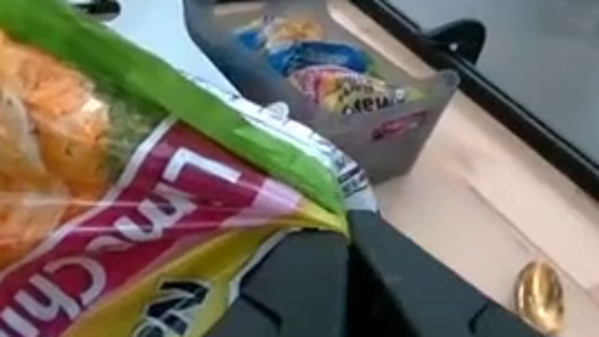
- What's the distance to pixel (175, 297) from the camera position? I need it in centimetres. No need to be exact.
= 10
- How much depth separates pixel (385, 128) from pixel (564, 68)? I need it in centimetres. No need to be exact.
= 234
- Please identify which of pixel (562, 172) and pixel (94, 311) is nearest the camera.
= pixel (94, 311)
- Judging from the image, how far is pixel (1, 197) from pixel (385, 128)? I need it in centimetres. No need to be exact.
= 43
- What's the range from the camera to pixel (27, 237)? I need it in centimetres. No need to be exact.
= 10
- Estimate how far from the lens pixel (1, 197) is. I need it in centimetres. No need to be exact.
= 10
